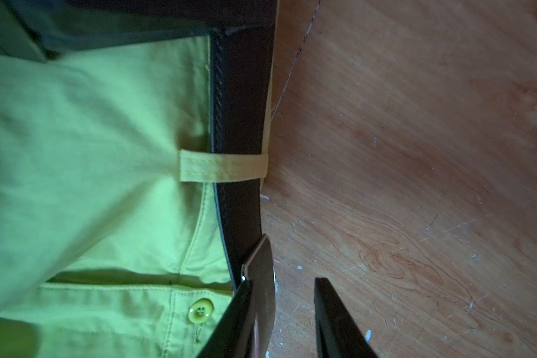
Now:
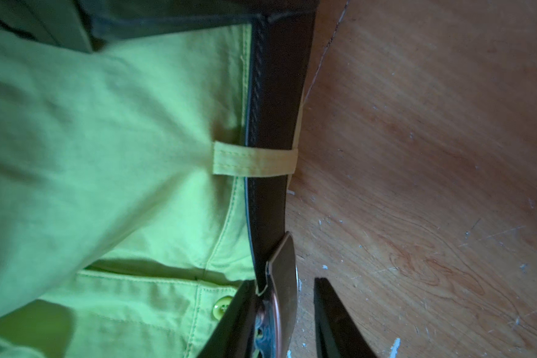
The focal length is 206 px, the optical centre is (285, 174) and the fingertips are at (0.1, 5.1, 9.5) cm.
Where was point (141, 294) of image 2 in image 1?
[112, 302]
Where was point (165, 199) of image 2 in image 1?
[133, 207]
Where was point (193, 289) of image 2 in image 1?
[167, 294]
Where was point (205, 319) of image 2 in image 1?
[181, 324]
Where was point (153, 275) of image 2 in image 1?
[125, 282]
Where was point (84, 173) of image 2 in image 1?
[43, 187]
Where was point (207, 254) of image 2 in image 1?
[180, 258]
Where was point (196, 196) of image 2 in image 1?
[165, 203]
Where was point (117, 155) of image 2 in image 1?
[78, 167]
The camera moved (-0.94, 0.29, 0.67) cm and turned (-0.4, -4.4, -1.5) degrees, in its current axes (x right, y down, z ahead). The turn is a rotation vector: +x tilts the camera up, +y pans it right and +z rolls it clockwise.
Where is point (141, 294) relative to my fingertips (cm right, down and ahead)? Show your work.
Same point in image 1: (112, 302)
Lens distortion: small
With the camera's turn undone = (112, 302) rotated by (0.4, 4.4, 1.5) degrees = (135, 289)
Shift in x = 135 - 141 = -6 px, too small to triangulate
Depth by eye ~ 12.6 cm
Right of the camera ~ -8.8 cm
Down from the camera ~ 6.8 cm
From the fingertips = (right, down, depth) - fingertips = (-8.8, 6.8, 12.6) - (0.1, 5.1, 9.5) = (-8.9, 1.7, 3.1) cm
Between the fingers? no
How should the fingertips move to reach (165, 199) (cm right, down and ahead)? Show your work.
Same point in image 1: (133, 207)
Lens distortion: small
With the camera's turn undone = (133, 207) rotated by (0.4, 4.4, 1.5) degrees = (156, 200)
Shift in x = 156 - 165 = -9 px, too small to triangulate
Depth by eye ~ 9.2 cm
Right of the camera = (x - centre x) * depth / focal length = (165 - 285) * 9.2 / 206 = -5.4 cm
Down from the camera = (y - centre y) * depth / focal length = (199 - 174) * 9.2 / 206 = 1.1 cm
From the fingertips = (right, down, depth) - fingertips = (-5.4, 1.1, 9.2) - (0.1, 5.1, 9.5) = (-5.5, -4.0, -0.3) cm
Between the fingers? no
